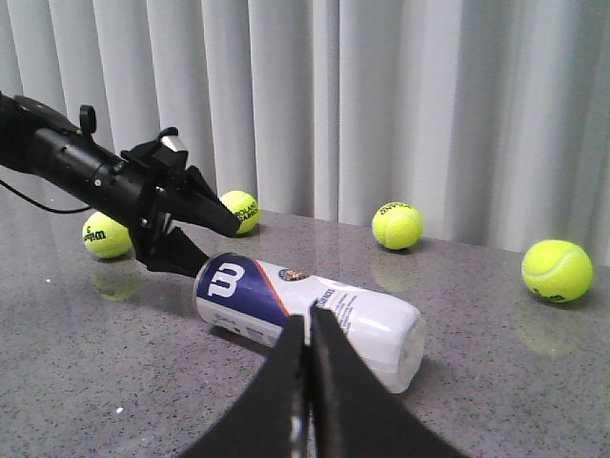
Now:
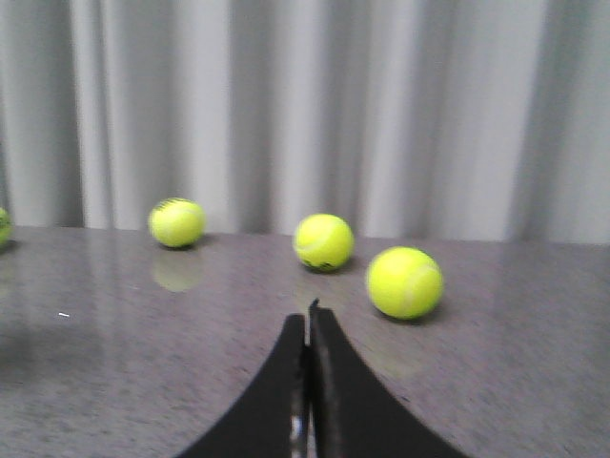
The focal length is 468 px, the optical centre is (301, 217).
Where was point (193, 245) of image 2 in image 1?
[410, 249]
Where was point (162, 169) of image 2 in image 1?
[385, 171]
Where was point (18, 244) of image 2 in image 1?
[263, 228]
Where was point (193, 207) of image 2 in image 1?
[413, 213]
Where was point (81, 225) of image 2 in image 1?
[309, 215]
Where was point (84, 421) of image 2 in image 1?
hidden
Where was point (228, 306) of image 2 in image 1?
[446, 323]
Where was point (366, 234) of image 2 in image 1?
[606, 261]
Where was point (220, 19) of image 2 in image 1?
[464, 26]
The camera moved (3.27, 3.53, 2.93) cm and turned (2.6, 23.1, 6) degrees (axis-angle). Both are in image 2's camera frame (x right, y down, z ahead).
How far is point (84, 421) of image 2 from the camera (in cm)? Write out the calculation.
Match in image 1: hidden, so can't triangulate
Depth by eye ≈ 30.9 cm
